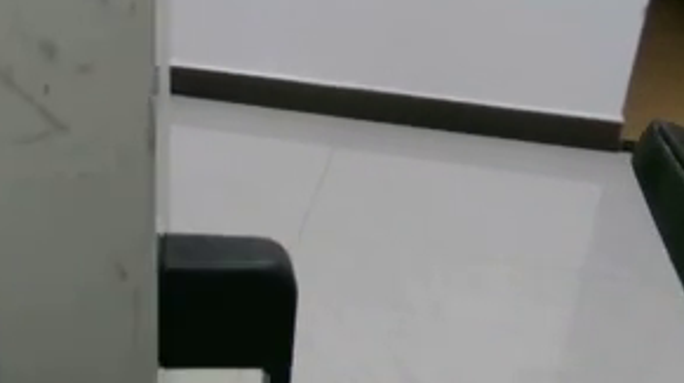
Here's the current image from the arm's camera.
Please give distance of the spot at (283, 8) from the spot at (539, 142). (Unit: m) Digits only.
0.66

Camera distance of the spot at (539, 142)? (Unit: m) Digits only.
1.80

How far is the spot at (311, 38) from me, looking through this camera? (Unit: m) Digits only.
1.73

